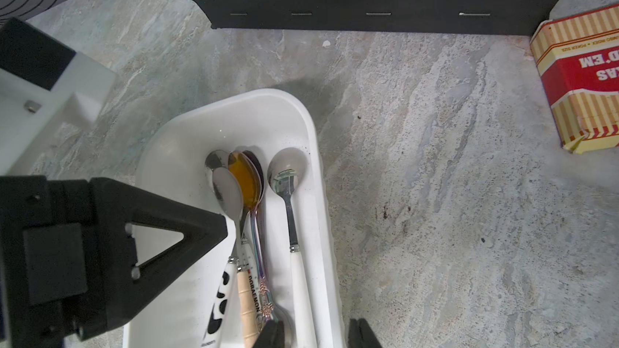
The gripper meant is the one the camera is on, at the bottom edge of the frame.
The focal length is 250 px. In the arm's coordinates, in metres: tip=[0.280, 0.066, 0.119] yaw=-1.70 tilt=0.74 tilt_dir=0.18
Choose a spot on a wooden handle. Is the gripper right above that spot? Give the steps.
Wooden handle: pixel (244, 288)
Spot straight below the gripper: (334, 306)
Gap right in the image ≈ -0.088 m
Gap up in the image ≈ 0.001 m
Image right, in the arm's axes = (cos(yaw), sin(yaw)) = (cos(-1.70), sin(-1.70)) = (-0.129, -0.992)
Image up, in the arm's axes = (-sin(yaw), cos(yaw)) = (0.992, -0.129)
Move = gap right * image right + gap up * image up = -0.088 * (-0.129, -0.992) + 0.001 * (0.992, -0.129) = (0.012, 0.087) m
New position = tip + move = (0.280, 0.066) + (0.012, 0.087) = (0.292, 0.153) m
Distance to move = sqrt(0.012^2 + 0.087^2) = 0.088 m
Lined up (within 0.02 m)? 0.088 >= 0.02, so no
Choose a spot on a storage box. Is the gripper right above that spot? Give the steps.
Storage box: pixel (595, 55)
Spot straight below the gripper: (334, 306)
Gap right in the image ≈ 0.180 m
Gap up in the image ≈ 0.157 m
Image right, in the arm's axes = (cos(yaw), sin(yaw)) = (cos(-1.70), sin(-1.70)) = (-0.129, -0.992)
Image up, in the arm's axes = (-sin(yaw), cos(yaw)) = (0.992, -0.129)
Move = gap right * image right + gap up * image up = 0.180 * (-0.129, -0.992) + 0.157 * (0.992, -0.129) = (0.133, -0.199) m
New position = tip + move = (0.280, 0.066) + (0.133, -0.199) = (0.413, -0.133) m
Distance to move = sqrt(0.133^2 + (-0.199)^2) = 0.239 m
Lined up (within 0.02 m)? 0.239 >= 0.02, so no
